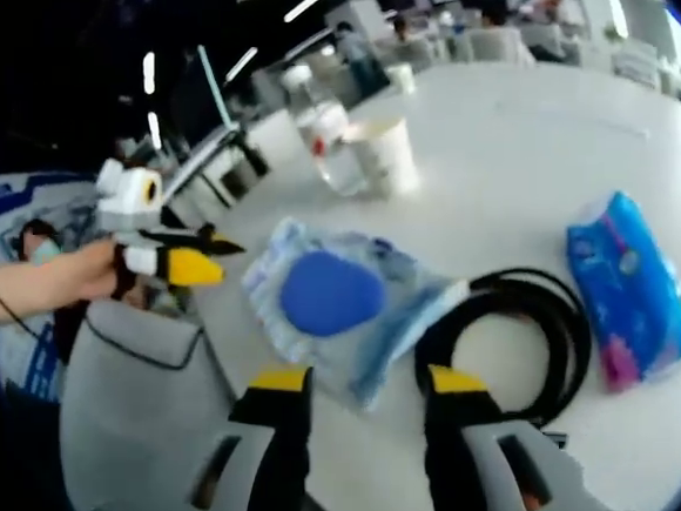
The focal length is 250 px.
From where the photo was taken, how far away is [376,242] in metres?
0.226

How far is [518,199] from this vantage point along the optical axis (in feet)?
0.615

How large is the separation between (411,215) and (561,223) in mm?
148

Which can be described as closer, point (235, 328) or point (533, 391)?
point (533, 391)

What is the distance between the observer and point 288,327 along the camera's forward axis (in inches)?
7.98

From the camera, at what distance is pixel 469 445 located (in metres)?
0.042

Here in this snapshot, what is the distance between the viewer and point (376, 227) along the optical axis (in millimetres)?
253

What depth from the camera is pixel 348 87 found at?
3.211m

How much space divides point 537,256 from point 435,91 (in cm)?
57.2

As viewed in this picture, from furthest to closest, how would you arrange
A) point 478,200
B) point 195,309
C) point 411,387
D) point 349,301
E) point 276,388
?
1. point 195,309
2. point 478,200
3. point 349,301
4. point 411,387
5. point 276,388

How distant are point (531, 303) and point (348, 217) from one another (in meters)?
0.212

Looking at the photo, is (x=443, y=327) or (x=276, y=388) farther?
(x=443, y=327)

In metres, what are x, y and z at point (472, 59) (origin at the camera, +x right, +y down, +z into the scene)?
(0.923, -1.466, 1.219)

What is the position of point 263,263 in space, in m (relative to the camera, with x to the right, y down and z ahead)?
(-0.088, 0.009, 0.276)

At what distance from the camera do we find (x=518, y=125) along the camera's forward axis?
0.868ft

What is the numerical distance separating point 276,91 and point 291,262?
467.5 cm

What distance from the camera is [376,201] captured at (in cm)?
28.3

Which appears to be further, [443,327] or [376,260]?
[376,260]

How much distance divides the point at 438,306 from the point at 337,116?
228mm

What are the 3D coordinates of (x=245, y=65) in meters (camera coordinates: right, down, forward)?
(-1.796, -3.401, 3.295)

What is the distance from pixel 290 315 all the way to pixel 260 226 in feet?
0.742

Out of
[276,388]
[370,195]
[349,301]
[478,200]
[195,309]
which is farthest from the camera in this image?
[195,309]

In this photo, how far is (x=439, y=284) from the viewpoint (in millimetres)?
151
